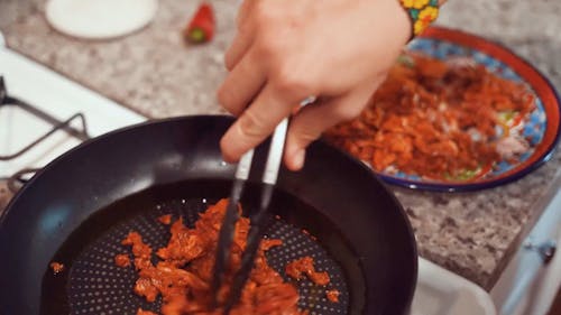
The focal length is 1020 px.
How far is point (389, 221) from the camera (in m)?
0.883
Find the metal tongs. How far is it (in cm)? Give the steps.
Position in the image: (256, 218)
Endpoints: (215, 305), (310, 96)
Apparent size = sqrt((310 - 215)**2 + (305 - 96)**2) = 230 px
True size ~ 18.0 cm
Distance from the camera = focal length * true size / apparent size = 1020 * 18.0 / 230 = 79.8 cm
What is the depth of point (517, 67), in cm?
117.9
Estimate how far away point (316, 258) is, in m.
0.900
